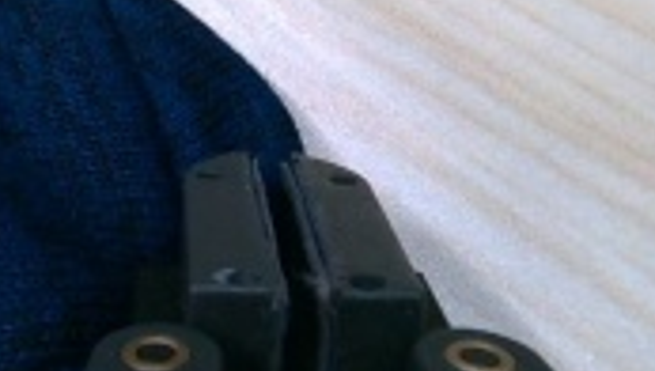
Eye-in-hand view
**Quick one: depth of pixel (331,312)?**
7.2 centimetres.

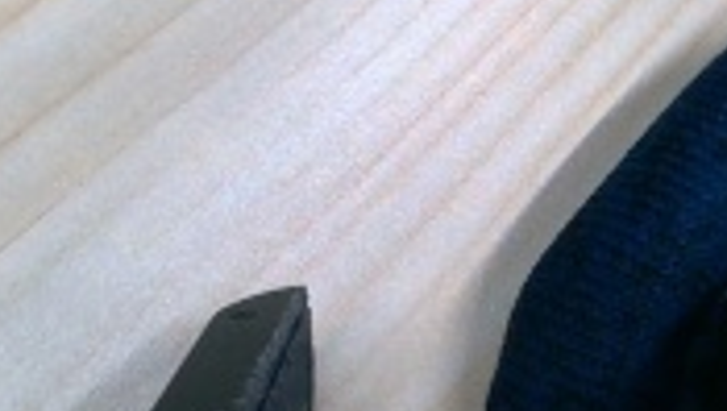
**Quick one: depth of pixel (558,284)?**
9.3 centimetres.

